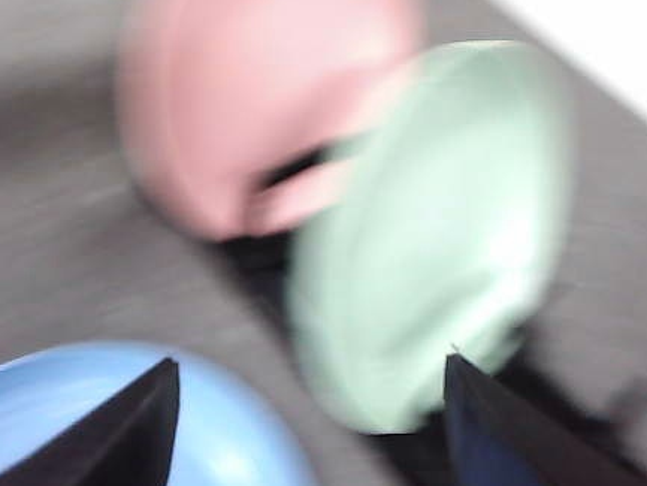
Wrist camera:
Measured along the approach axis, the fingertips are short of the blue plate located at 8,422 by 0.16m.
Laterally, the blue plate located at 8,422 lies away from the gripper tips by 0.14m to the left.
